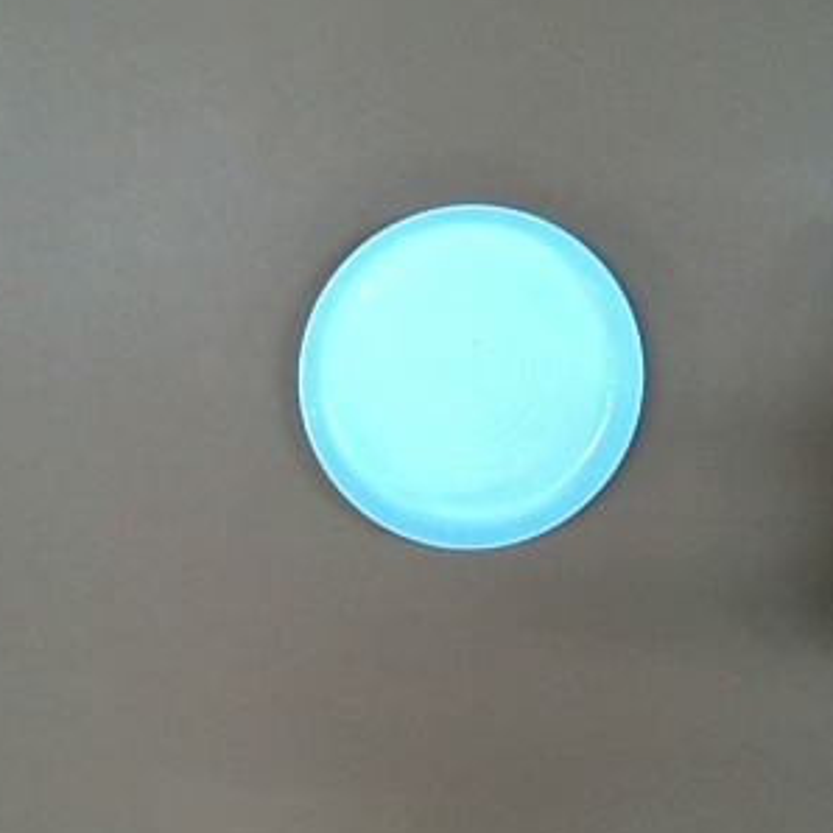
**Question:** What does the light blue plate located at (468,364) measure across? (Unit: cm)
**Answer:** 18.4 cm

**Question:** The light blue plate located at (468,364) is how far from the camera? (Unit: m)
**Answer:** 0.595 m

